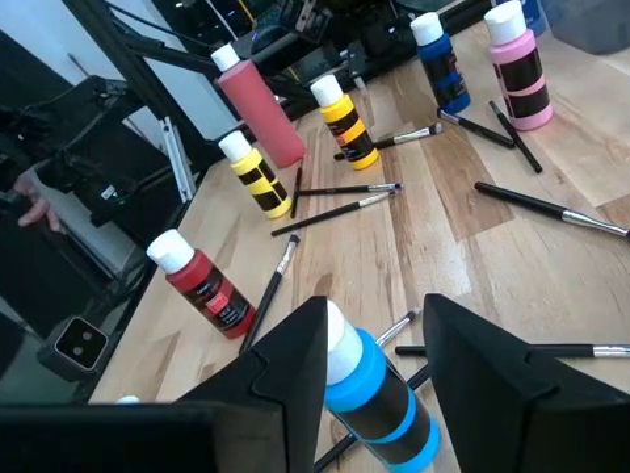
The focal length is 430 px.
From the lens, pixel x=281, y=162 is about 0.584m away.
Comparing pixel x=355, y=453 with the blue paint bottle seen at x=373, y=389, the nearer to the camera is the blue paint bottle seen at x=373, y=389.
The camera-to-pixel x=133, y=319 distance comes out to 0.487m.
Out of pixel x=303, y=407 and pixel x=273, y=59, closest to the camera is pixel x=303, y=407.
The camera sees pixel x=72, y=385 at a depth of 0.490m.
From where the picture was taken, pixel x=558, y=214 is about 0.264m away.
